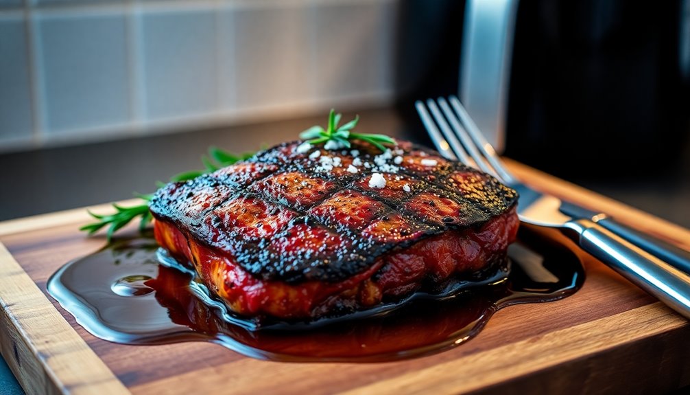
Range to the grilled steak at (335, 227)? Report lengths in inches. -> approximately 15.9 in
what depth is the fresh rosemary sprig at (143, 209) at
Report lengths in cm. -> approximately 48.7 cm
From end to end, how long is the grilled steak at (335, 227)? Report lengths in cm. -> approximately 12.6 cm
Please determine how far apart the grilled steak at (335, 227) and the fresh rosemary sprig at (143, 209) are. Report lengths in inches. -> approximately 4.6 in
